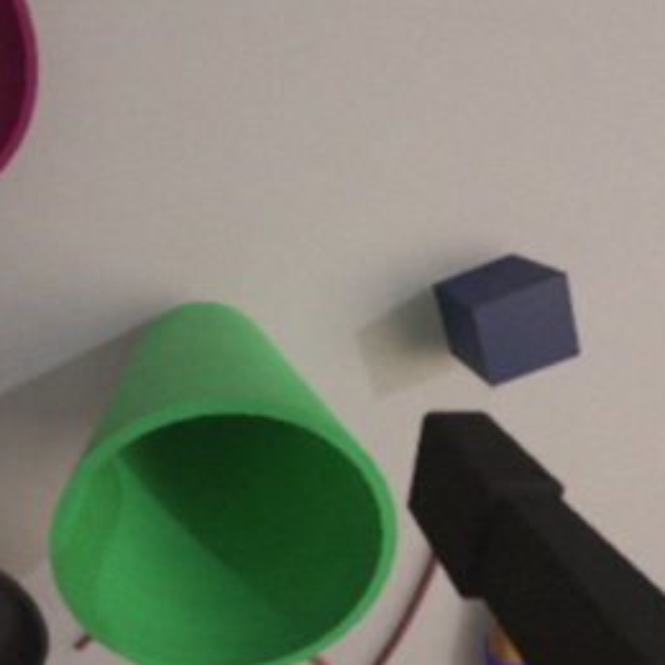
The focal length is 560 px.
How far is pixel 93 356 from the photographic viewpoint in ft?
0.612

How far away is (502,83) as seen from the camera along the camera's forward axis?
0.642 feet

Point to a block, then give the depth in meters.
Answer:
(507,318), 0.191 meters

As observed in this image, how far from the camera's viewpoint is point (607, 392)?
0.249 meters

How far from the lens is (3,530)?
0.199 meters

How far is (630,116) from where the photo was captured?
0.211 meters

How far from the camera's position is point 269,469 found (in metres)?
0.174

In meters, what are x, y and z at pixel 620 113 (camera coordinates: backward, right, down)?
(-0.210, 0.086, -0.069)

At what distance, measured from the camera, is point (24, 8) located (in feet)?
0.432

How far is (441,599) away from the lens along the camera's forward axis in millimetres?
267

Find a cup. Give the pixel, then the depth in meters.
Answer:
(218,510), 0.165 meters
